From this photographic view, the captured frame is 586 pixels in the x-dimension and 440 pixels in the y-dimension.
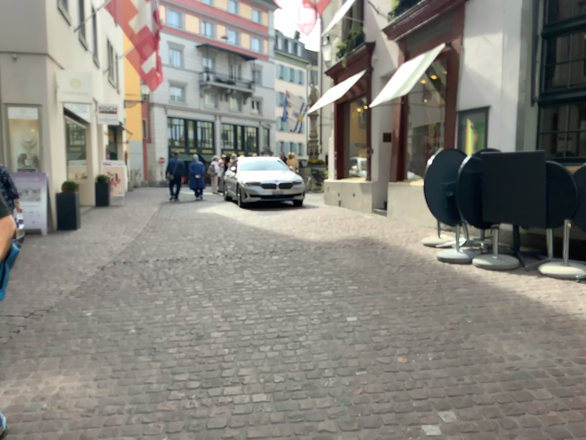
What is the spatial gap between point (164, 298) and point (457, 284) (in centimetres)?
276

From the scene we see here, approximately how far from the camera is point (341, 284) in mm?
4758

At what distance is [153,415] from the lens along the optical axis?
2.51 metres

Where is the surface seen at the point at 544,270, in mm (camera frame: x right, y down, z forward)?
(2562, 501, 4836)

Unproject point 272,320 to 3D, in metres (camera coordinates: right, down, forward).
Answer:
(-0.12, 0.79, 3.81)

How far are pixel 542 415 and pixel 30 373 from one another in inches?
115

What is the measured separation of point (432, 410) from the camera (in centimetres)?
239

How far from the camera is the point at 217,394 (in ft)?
8.78

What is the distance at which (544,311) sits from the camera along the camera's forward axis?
3.65 m

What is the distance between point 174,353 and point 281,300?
1.30 metres

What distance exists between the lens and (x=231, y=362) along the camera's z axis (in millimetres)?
3074

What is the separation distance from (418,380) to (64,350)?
2.40 meters

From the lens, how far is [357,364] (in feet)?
9.64

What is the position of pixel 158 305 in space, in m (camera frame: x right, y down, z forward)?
(-1.18, 0.76, 4.38)

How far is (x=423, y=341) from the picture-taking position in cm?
322

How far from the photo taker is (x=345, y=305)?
4.10m
